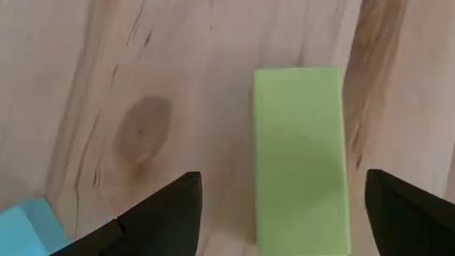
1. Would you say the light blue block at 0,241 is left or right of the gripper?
left
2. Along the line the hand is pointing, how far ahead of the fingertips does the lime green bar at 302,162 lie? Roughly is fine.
Still 1 cm.
